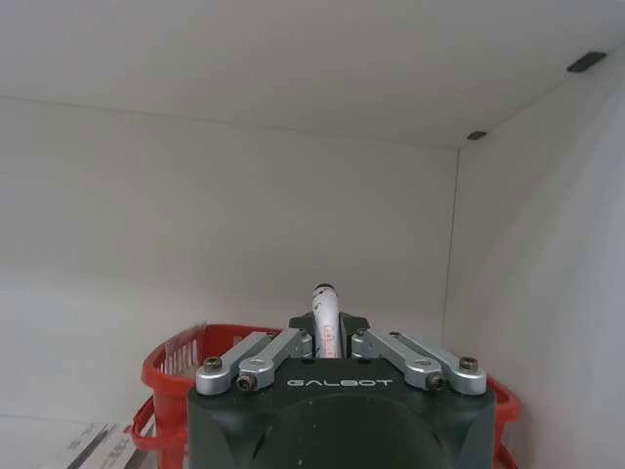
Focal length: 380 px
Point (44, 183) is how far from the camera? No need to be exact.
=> about 41 cm
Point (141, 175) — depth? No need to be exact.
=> about 42 cm
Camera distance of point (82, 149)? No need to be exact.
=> about 41 cm
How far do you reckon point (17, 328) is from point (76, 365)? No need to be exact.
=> about 8 cm
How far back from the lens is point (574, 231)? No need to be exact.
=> about 23 cm
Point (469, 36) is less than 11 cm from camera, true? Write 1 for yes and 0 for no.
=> 0
